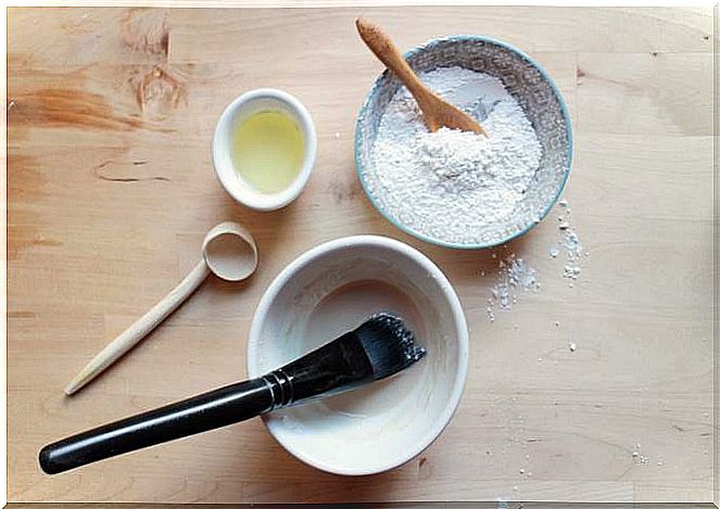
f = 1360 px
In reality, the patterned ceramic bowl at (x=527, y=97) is 0.098 meters wide.
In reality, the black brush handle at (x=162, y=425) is 0.014 meters wide.
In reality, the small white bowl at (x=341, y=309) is 0.100 meters wide.
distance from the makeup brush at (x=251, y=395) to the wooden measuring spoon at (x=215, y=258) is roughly 0.088 meters
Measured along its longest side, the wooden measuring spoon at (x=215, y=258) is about 0.114 meters.
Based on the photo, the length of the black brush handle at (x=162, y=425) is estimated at 0.100 meters.
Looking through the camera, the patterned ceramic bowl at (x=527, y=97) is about 0.637 meters away.
